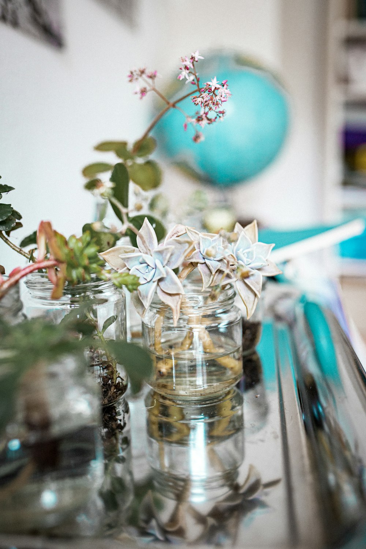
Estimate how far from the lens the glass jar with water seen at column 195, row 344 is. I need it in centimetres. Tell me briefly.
50.7 cm from the camera.

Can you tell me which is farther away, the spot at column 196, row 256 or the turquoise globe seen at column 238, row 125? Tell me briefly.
the turquoise globe seen at column 238, row 125

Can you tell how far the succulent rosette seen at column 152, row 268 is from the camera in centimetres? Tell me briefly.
Maybe 46.7 cm.

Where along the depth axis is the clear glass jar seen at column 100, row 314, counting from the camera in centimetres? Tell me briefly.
Around 51.1 cm.

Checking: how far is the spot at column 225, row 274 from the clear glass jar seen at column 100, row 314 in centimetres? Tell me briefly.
approx 10.0 cm

